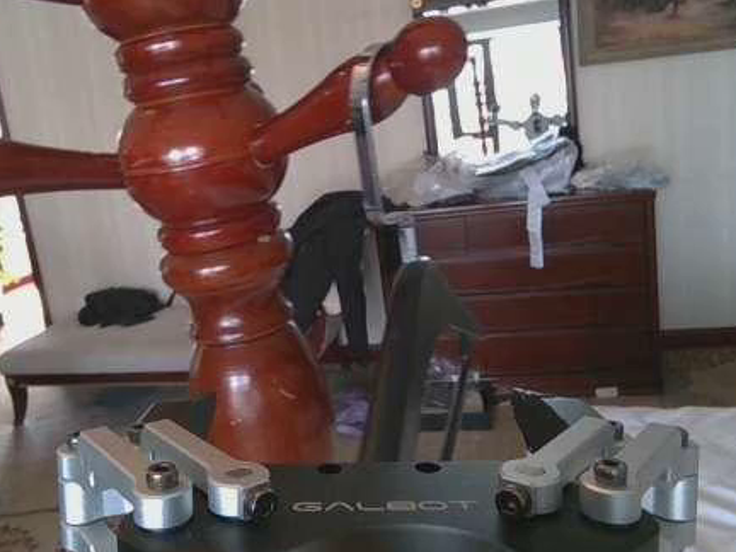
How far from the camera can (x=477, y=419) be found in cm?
284.1

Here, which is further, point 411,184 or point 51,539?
point 411,184

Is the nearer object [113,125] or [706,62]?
[706,62]

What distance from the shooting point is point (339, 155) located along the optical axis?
11.229 ft

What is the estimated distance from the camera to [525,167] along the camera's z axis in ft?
9.43

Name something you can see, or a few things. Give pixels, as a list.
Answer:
- clothes hanger (414, 346)

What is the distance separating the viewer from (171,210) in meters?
0.33

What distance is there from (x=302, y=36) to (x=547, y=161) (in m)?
1.38

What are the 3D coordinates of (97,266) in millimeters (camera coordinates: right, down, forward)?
(-1585, -56, 3854)

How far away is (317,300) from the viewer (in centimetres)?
278.0

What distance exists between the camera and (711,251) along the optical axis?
326.9 cm

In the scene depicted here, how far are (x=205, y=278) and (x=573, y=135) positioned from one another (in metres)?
3.08

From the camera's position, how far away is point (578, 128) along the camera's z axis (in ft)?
10.41

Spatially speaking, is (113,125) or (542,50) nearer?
(542,50)

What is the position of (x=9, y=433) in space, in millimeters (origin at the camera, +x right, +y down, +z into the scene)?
(-1780, 784, 3248)

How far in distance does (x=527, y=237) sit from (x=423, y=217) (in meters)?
0.45

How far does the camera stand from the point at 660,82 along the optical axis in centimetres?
310.2

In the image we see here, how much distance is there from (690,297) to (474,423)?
133.6 cm
